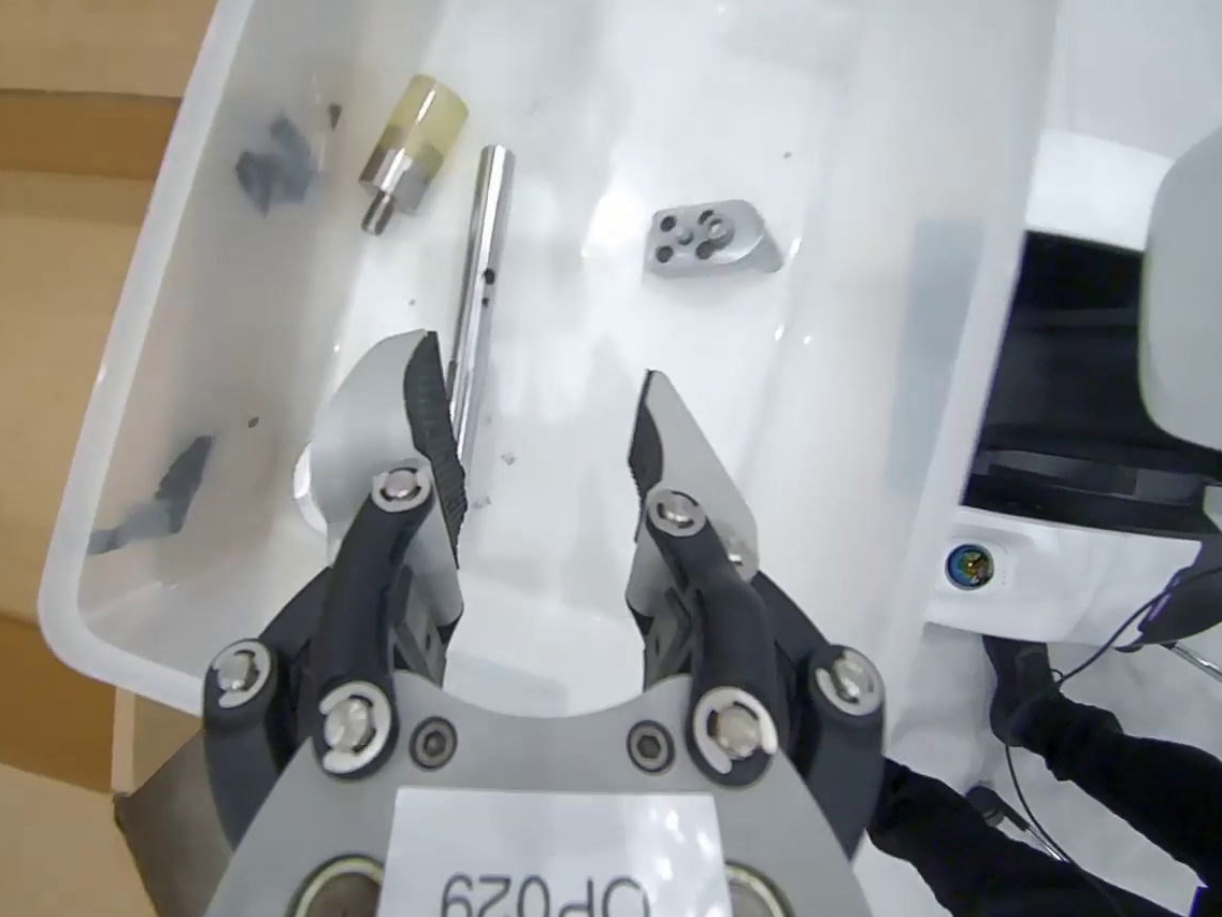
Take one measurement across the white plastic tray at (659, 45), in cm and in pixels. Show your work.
Physical size ~ 20.3 cm
Opposite edges: (134, 258), (1014, 265)
Size in pixels = sqrt((1014 - 134)**2 + (265 - 258)**2) = 880 px
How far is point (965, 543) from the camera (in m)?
0.501
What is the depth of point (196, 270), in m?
0.127
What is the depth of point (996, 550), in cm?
49.8
